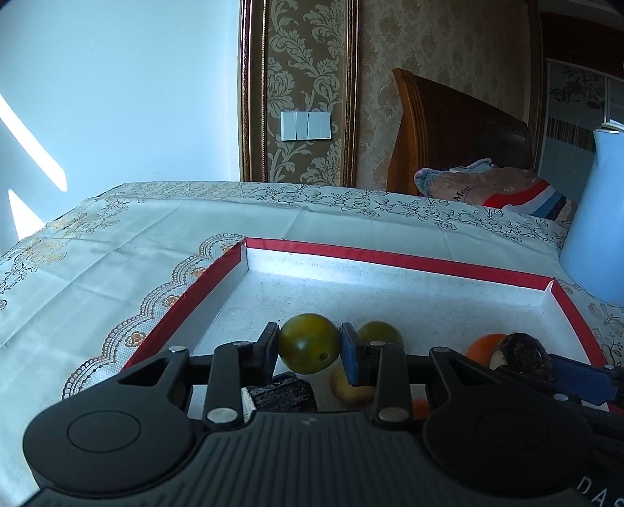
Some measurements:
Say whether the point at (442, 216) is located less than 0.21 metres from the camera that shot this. No.
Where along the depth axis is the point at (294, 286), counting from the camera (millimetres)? 259 millimetres.
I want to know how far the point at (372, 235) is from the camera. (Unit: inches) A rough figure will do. 14 inches.
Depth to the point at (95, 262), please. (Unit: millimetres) 287 millimetres.
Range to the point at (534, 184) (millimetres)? 1233 millimetres.
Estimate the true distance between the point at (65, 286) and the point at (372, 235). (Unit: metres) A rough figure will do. 0.38 metres.
